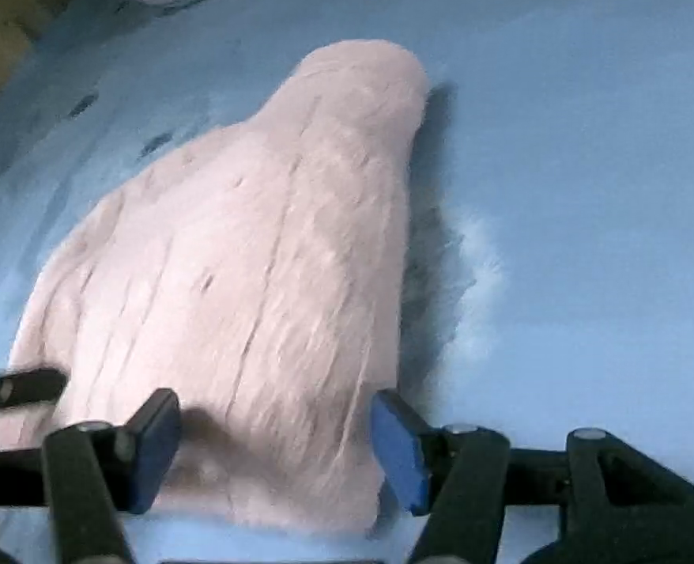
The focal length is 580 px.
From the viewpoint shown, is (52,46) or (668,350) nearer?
(668,350)

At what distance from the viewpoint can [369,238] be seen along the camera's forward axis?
0.21 m

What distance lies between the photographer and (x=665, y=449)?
0.15 meters

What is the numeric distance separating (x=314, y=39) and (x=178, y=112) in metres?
0.16

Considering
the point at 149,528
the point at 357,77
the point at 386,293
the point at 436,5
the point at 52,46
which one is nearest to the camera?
the point at 386,293

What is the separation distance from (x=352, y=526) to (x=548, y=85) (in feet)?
0.78

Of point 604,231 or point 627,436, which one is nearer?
point 627,436

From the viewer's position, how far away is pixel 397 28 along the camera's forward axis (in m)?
0.42

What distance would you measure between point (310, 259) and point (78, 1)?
154.5 cm

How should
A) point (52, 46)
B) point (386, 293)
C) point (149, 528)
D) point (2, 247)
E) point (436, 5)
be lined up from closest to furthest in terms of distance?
1. point (386, 293)
2. point (149, 528)
3. point (436, 5)
4. point (2, 247)
5. point (52, 46)

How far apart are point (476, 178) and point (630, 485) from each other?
0.21 m

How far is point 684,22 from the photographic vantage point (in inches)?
10.19

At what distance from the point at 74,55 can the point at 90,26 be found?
0.17 m

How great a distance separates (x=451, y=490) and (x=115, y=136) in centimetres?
62.7

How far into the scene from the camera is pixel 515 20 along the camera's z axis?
0.34 metres

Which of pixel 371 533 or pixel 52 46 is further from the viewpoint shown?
pixel 52 46

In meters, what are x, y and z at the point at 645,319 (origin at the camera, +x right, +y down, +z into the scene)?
(0.102, 0.013, 0.183)

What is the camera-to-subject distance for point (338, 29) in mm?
480

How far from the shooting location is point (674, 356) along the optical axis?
16.9 cm

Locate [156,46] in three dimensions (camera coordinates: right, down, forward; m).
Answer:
(-0.274, -0.349, 0.791)

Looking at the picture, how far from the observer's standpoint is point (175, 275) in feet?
0.65

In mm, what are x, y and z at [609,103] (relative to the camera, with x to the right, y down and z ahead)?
(128, -83, 255)

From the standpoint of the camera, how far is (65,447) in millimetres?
85
